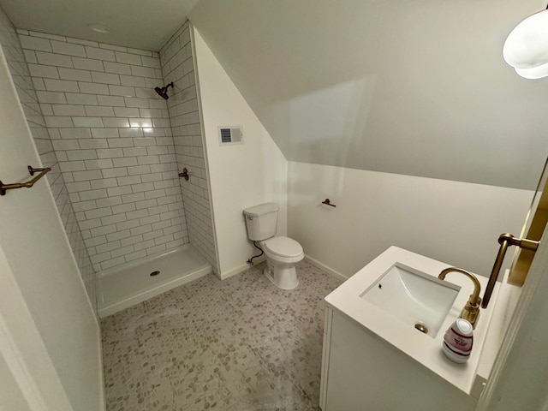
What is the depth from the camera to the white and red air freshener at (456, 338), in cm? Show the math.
Edge pixels: (459, 318), (459, 363)
Actual size parallel to the image plane ~ 14.1 cm
Apparent size = 363 - 318 = 45 px
Focal length ~ 220 px
Depth = focal length * actual size / apparent size = 220 * 14.1 / 45 = 68.9 cm
